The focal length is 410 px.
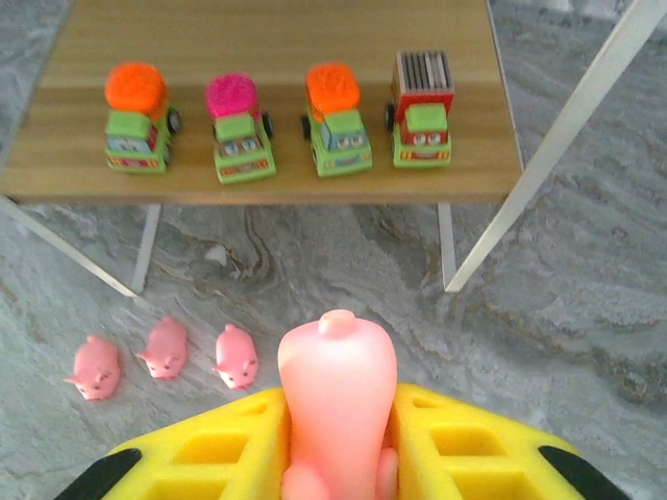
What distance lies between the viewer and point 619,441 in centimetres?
30.7

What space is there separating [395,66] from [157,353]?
0.269 meters

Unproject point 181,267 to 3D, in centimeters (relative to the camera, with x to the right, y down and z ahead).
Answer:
(-14.2, 1.6, 37.6)

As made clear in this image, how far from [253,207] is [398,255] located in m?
0.148

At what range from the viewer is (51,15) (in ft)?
1.720

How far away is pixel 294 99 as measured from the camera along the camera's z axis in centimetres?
24.2

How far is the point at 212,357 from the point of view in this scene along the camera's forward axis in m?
0.342

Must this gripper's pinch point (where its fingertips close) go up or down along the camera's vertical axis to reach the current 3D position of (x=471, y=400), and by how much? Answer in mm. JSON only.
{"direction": "down", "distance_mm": 84}

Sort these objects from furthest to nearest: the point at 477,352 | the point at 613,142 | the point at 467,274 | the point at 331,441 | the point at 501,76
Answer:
the point at 613,142
the point at 477,352
the point at 467,274
the point at 501,76
the point at 331,441

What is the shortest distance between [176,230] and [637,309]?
16.59 inches

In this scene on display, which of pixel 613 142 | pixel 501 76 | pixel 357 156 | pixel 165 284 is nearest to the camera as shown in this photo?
pixel 357 156

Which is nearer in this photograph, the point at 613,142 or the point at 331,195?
the point at 331,195

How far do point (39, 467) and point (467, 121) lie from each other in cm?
39.6

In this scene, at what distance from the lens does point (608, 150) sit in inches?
16.33

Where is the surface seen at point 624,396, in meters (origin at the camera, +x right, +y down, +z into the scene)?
(0.230, 0.116, 0.319)

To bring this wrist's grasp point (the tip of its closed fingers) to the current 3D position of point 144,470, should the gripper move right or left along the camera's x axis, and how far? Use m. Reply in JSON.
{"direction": "left", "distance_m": 0.029}

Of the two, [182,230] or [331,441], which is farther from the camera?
[182,230]

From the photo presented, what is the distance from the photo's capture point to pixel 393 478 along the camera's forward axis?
7.7 centimetres

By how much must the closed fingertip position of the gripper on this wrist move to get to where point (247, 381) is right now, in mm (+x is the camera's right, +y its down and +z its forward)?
(-70, 68, 227)

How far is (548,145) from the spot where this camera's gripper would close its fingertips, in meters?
0.144

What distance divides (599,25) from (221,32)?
0.472m

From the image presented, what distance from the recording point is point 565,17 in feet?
1.629

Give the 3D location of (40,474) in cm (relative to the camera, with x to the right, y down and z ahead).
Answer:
(-22.6, 17.2, 30.9)

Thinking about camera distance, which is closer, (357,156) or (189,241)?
(357,156)

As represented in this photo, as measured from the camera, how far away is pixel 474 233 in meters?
0.381

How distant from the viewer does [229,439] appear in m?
0.072

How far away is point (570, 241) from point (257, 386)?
0.309 metres
